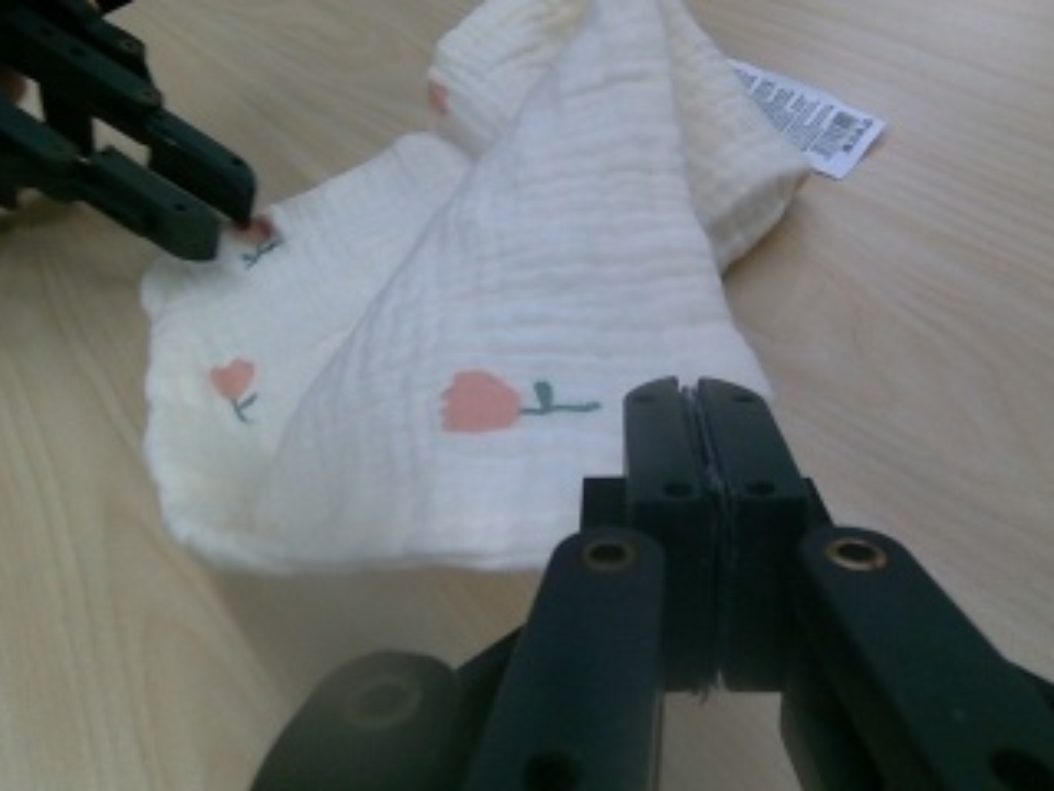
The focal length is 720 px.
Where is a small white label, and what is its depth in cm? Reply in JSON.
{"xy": [821, 123], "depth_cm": 24.0}
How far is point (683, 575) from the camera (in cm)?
8.0
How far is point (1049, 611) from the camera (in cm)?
13.9
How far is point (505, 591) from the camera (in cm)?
16.2
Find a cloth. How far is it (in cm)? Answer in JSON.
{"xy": [554, 219], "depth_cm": 19.8}
